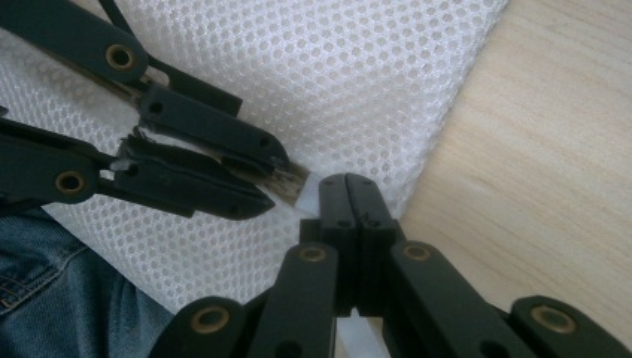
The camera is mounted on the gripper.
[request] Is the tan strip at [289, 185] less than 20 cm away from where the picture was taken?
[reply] yes
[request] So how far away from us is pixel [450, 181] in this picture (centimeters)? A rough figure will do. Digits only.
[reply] 11
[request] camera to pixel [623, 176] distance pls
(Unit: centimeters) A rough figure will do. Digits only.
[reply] 9
